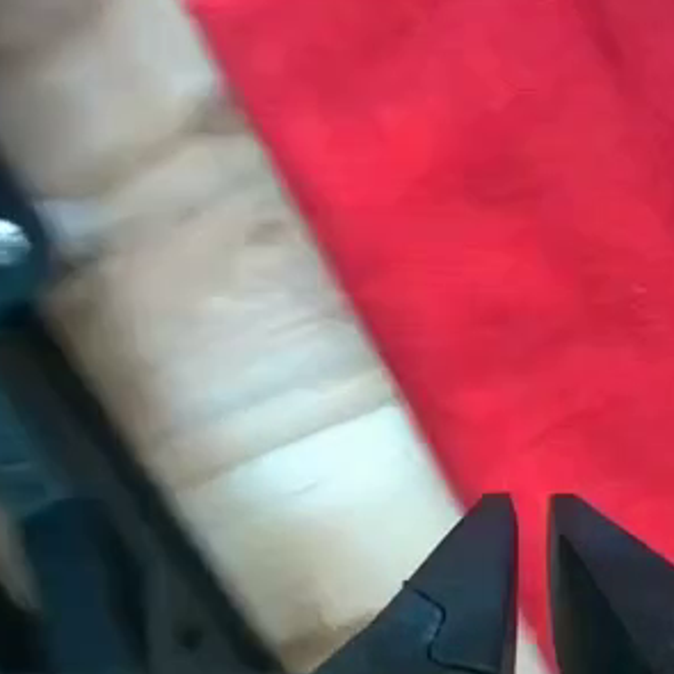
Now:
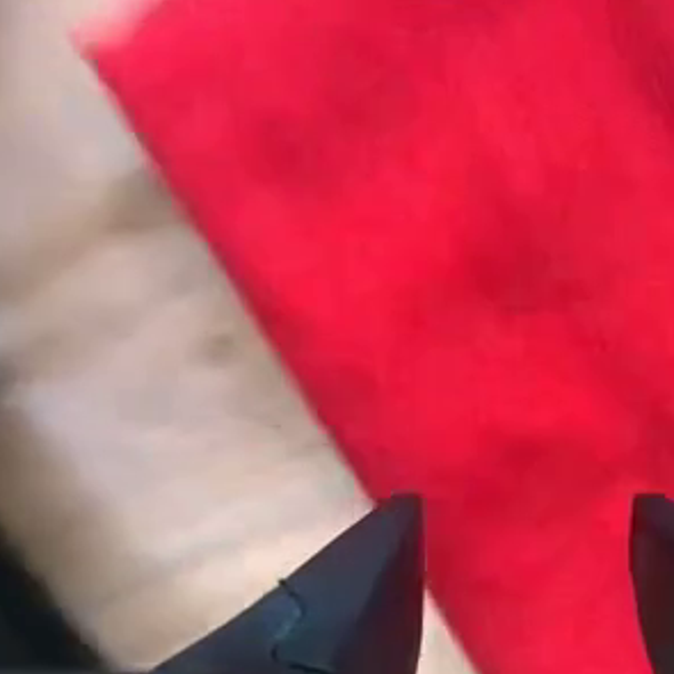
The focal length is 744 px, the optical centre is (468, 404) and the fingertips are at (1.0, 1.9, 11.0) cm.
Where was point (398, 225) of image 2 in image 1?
[406, 136]
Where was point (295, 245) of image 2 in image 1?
[331, 152]
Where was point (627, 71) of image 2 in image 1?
[575, 21]
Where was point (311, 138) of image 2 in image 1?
[346, 70]
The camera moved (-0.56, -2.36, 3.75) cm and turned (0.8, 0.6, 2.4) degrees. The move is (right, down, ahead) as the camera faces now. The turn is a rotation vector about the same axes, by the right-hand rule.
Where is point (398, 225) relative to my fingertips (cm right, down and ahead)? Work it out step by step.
Same point in image 1: (406, 136)
Lens distortion: small
Corrected for the turn = (406, 136) rotated by (-0.8, -0.6, -2.4) degrees = (388, 150)
Parallax in y = 150 - 225 = -75 px
Pixels from centre = 150 - 404 = -254 px
Depth = (focal length * move down - pixels from centre * move ahead) / parallax = (744 * (-2.36) - (-254) * 3.75) / (-75) = (-1755.84 - (-952.5)) / (-75) = -803.34 / (-75) = 10.7 cm
Right of the camera = (x - centre x) * depth / focal length = (398 - 468) * 10.7 / 744 = -1.0 cm
Down from the camera = (y - centre y) * depth / focal length = (225 - 404) * 10.7 / 744 = -2.6 cm
From the fingertips = (right, down, depth) - fingertips = (-1.0, -2.6, 10.7) - (1.0, 1.9, 11.0) = (-2.0, -4.5, -0.3) cm
Between the fingers? no
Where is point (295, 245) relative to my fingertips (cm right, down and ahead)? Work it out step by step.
Same point in image 1: (331, 152)
Lens distortion: small
Corrected for the turn = (331, 152) rotated by (-0.8, -0.6, -2.4) degrees = (313, 169)
Parallax in y = 169 - 245 = -76 px
Pixels from centre = 169 - 404 = -235 px
Depth = (focal length * move down - pixels from centre * move ahead) / parallax = (744 * (-2.36) - (-235) * 3.75) / (-76) = (-1755.84 - (-881.25)) / (-76) = -874.59 / (-76) = 11.5 cm
Right of the camera = (x - centre x) * depth / focal length = (295 - 468) * 11.5 / 744 = -2.7 cm
Down from the camera = (y - centre y) * depth / focal length = (245 - 404) * 11.5 / 744 = -2.5 cm
From the fingertips = (right, down, depth) - fingertips = (-2.7, -2.5, 11.5) - (1.0, 1.9, 11.0) = (-3.7, -4.4, 0.5) cm
Between the fingers? no
